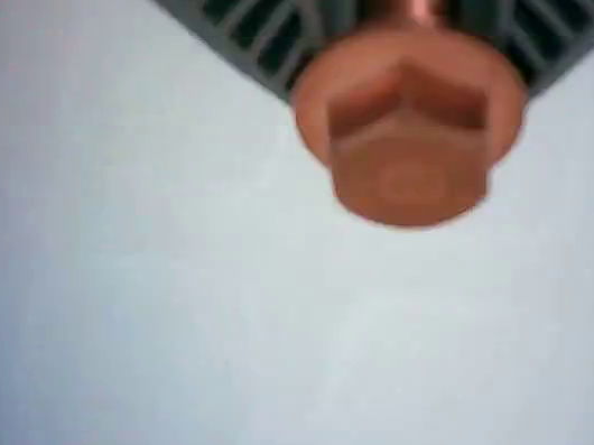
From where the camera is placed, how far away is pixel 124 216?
258mm

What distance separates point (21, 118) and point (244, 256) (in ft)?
0.423

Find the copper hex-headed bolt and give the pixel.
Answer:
(409, 132)

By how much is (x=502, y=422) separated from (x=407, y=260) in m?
0.102

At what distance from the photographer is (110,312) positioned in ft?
0.872

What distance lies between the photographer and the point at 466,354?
0.873 feet

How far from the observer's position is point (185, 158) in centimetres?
25.3

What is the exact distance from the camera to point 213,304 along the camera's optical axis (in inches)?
10.43

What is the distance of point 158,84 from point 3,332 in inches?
6.16

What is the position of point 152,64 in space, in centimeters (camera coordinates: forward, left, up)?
(24.4, 6.9, 7.6)

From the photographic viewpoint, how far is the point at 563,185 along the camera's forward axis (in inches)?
9.91

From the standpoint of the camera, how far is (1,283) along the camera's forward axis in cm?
26.1

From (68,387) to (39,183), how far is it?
0.367ft

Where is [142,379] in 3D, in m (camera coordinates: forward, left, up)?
(0.271, 0.084, -0.085)

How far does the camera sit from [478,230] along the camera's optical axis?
256mm
